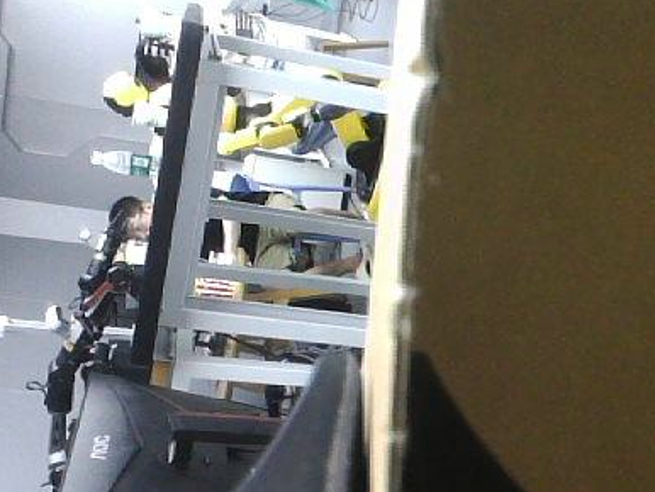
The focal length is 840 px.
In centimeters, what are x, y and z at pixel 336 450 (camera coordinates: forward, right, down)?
(9.0, 0.1, 2.1)

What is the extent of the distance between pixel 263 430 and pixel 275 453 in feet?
4.788

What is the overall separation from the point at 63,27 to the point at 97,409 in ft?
12.293

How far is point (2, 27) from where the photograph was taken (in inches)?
187.80

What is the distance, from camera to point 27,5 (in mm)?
4750

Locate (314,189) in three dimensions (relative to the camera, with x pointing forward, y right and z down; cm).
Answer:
(360.0, -5.4, -24.5)

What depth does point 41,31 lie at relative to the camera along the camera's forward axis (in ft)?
15.748

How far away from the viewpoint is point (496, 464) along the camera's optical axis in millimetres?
87

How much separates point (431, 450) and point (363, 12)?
4.239m

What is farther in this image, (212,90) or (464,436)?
(212,90)

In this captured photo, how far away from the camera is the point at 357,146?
319.6cm

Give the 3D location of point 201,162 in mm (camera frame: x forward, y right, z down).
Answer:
(1688, -253, -169)

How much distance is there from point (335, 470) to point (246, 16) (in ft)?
11.130

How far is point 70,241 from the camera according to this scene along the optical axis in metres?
4.972

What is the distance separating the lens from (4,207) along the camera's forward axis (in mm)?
4977

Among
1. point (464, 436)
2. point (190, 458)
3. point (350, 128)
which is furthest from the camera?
point (350, 128)

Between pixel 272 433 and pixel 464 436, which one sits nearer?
pixel 464 436

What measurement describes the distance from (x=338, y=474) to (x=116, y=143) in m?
5.180

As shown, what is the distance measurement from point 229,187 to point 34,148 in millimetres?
2033

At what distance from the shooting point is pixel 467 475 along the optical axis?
0.084 m

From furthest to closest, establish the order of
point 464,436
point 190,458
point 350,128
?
1. point 350,128
2. point 190,458
3. point 464,436

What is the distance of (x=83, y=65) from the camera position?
4.884 metres
